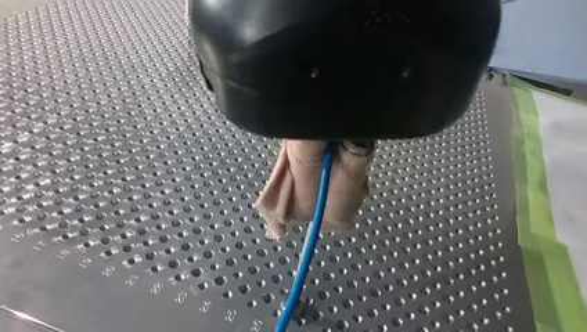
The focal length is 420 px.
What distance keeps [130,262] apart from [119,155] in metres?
0.143

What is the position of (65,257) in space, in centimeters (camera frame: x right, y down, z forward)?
(-17.7, 6.0, 32.2)

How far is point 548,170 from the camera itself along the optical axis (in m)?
0.555

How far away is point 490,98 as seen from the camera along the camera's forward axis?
0.696 m

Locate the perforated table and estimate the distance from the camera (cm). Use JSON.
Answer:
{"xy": [104, 139], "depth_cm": 45.1}

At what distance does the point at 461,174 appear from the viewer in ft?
1.678

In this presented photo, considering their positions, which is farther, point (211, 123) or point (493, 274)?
point (211, 123)

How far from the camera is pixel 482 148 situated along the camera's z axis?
568 millimetres

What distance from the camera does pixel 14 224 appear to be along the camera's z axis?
338 mm

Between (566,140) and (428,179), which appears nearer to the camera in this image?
(428,179)

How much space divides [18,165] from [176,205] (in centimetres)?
15.1

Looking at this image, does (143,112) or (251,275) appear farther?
(143,112)

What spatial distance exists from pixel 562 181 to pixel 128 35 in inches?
25.69

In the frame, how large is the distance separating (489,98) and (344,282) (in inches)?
19.26

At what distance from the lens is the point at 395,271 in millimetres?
374

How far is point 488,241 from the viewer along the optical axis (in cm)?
42.8

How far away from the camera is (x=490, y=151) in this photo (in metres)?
0.565

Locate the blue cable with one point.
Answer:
[309,242]

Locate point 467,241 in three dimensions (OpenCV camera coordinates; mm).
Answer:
(170, 63, 424)
